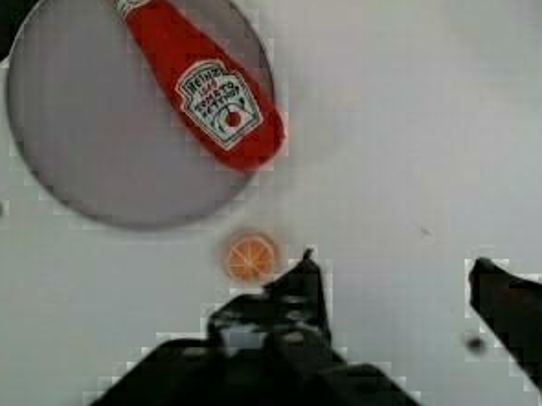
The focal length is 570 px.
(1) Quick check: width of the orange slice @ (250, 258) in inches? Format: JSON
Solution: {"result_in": 2.3}
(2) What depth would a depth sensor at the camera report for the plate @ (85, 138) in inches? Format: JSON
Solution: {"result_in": 20.4}
